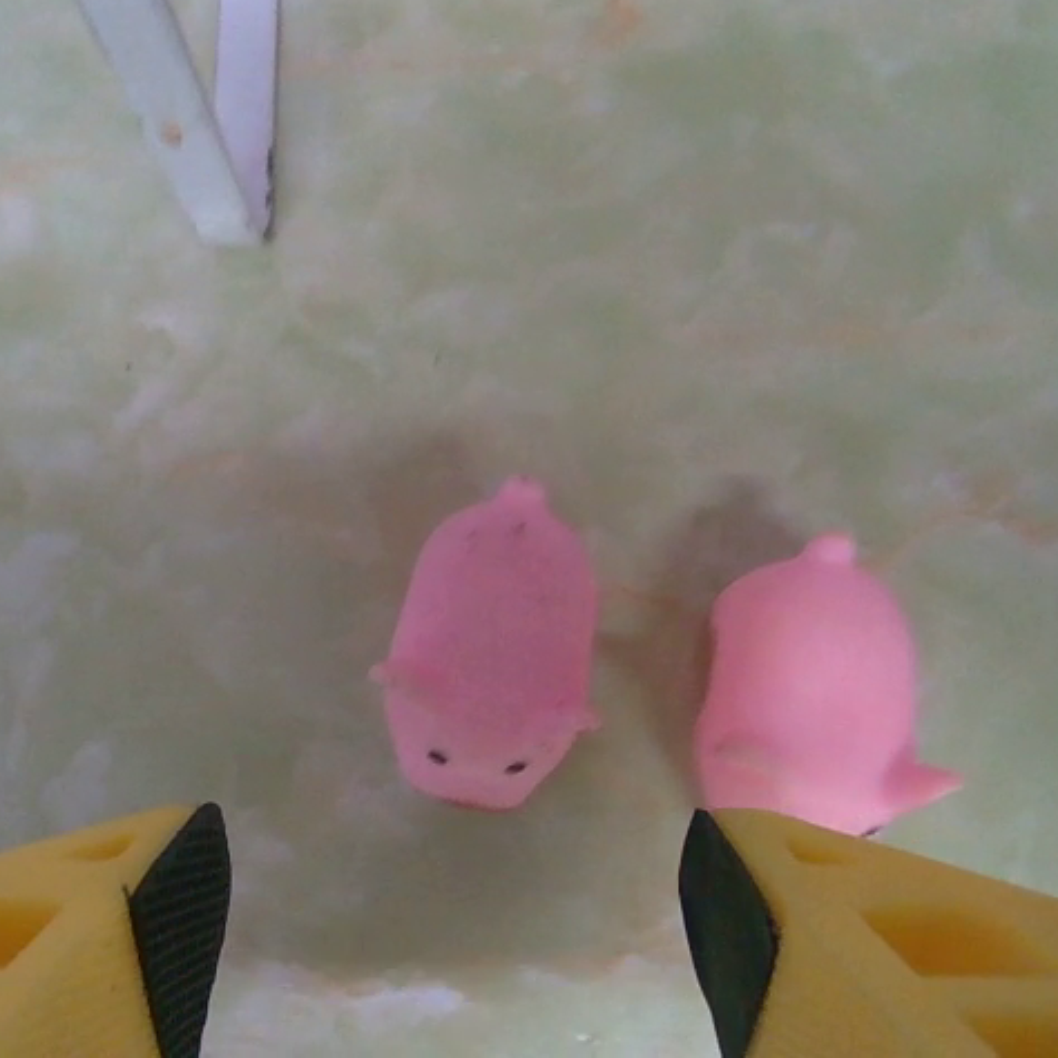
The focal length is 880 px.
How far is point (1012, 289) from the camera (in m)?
0.163
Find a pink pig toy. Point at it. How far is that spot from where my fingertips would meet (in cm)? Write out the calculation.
Where the fingertips would meet: pixel (456, 796), depth ≈ 9.5 cm
Pink pig toy: pixel (483, 677), depth ≈ 12.5 cm
Ahead = object depth − fingertip depth = 12.5 − 9.5 = 3.0 cm
Right of the fingertips ≈ 0.4 cm
Down from the fingertips ≈ -0.8 cm
Total distance = √(ahead² + right² + down²) = √(3.0² + 0.4² + (-0.8)²) = 3.1 cm
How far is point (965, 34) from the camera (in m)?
0.177
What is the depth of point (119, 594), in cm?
15.3
